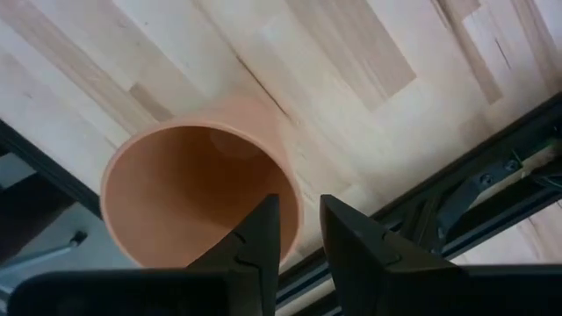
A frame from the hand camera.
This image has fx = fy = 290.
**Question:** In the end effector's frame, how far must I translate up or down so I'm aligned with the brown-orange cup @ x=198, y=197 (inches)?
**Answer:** Down: 1.3 in

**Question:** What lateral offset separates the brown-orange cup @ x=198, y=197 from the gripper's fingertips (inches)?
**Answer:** Left: 2.5 in

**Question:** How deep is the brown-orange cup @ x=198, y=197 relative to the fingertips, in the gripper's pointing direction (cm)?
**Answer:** Around 6.8 cm

